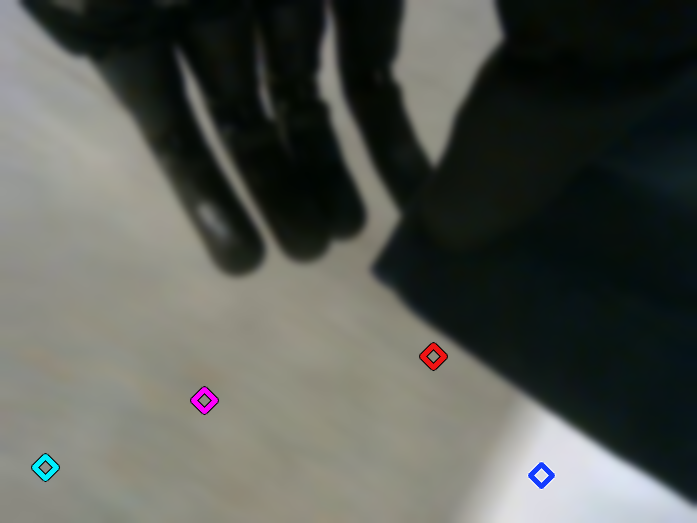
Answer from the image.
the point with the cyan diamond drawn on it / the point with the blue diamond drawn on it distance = 0.59 metres
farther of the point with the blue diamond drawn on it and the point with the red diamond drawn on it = the point with the red diamond drawn on it
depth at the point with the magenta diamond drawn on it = 0.56 metres
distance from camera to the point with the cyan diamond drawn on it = 0.53 metres
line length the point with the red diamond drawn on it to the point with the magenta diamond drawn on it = 0.32 metres
